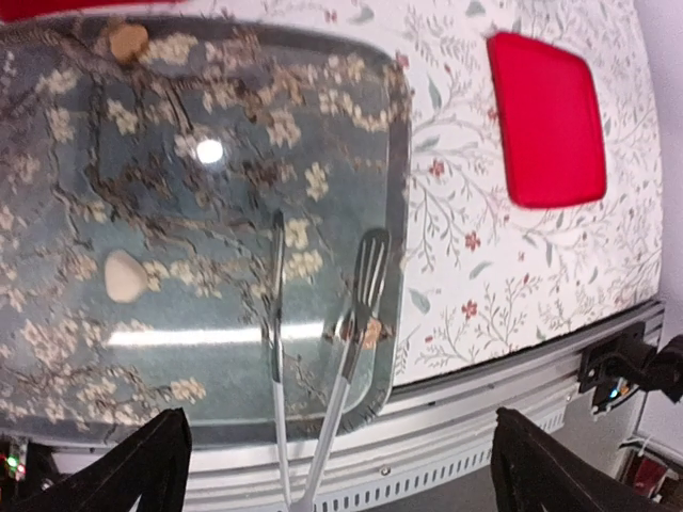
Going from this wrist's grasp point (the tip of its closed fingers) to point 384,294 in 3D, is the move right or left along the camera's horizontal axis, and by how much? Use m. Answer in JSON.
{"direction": "right", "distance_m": 0.034}

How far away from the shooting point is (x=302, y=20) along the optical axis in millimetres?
242

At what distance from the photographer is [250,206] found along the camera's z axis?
0.788 feet

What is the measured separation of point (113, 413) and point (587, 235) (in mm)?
517

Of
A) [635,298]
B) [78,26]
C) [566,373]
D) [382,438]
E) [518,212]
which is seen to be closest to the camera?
[78,26]

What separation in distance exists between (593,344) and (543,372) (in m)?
0.106

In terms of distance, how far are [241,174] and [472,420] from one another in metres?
0.324

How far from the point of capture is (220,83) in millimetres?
224

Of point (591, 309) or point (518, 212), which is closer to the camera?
point (518, 212)

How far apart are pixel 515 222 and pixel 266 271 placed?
0.241 m

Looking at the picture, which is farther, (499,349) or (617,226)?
(617,226)

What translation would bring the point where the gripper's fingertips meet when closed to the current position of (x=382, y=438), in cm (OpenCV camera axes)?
(4.0, 12.1, 20.8)

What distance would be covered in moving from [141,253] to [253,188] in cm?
8.8

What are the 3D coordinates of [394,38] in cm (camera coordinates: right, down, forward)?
(4.7, -17.7, 26.8)

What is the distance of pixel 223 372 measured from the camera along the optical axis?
0.246m

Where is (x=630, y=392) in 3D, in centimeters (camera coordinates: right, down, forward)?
(49.3, 24.0, 44.7)

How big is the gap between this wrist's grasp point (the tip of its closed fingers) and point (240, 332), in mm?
168

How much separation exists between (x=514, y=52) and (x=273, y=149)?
0.890ft

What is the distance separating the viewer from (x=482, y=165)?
12.14 inches

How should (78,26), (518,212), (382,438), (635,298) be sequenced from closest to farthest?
(78,26), (382,438), (518,212), (635,298)

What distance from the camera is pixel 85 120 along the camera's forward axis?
0.639 feet

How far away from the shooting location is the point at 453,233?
0.995 feet

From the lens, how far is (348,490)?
0.970ft

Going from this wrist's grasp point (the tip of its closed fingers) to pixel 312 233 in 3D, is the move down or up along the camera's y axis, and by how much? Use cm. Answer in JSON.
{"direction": "up", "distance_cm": 6.4}

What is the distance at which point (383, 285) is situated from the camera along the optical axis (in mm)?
268

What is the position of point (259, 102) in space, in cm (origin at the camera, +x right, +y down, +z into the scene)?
(-5.5, -10.2, 23.5)

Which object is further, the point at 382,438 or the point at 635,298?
the point at 635,298
